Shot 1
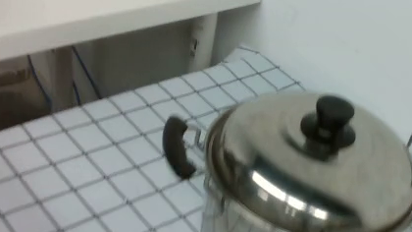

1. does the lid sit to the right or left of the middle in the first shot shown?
right
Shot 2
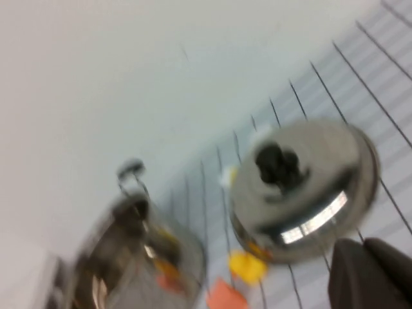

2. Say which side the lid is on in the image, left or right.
right
